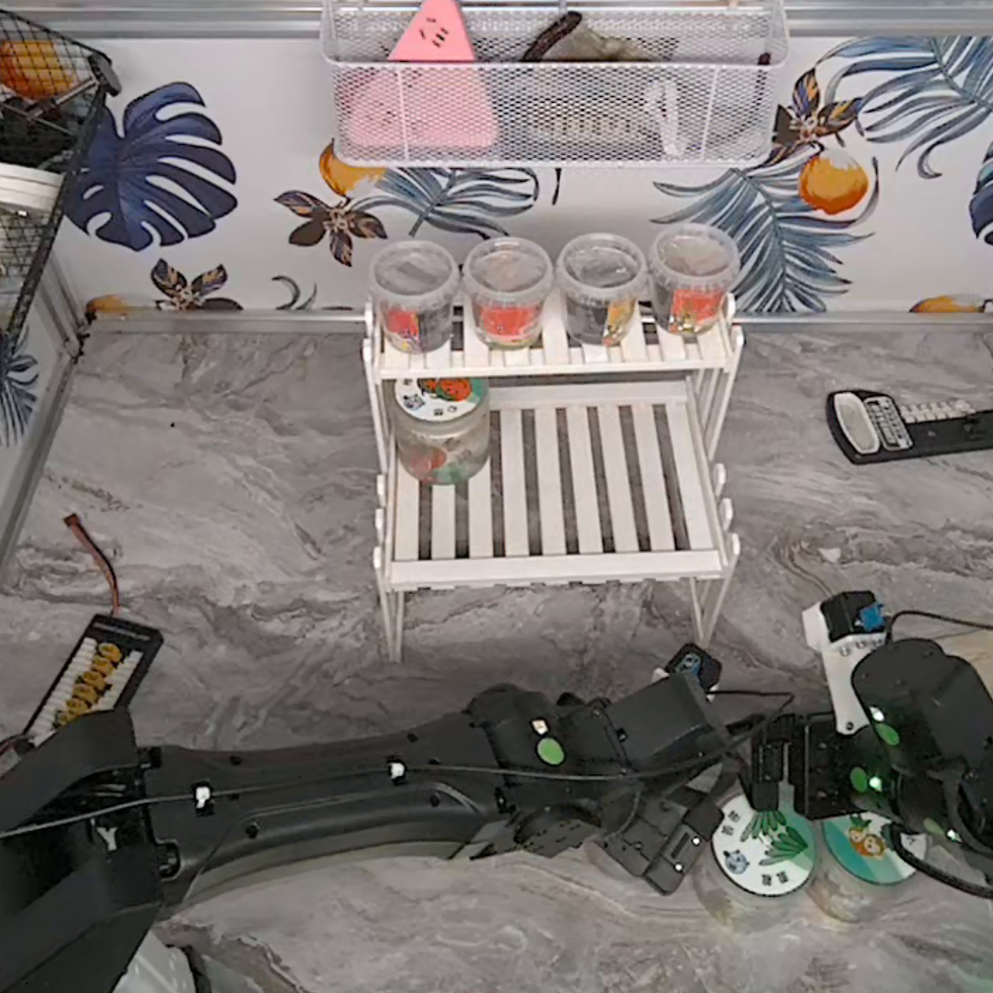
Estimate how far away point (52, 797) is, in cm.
44.1
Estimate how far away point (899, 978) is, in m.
0.81
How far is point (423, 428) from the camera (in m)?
0.88
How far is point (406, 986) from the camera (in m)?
0.80
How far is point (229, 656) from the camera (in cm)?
97.4
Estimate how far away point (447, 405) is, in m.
0.88
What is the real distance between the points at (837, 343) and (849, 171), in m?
0.20
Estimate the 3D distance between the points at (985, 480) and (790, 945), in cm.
52.8
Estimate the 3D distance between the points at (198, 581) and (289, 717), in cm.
17.4
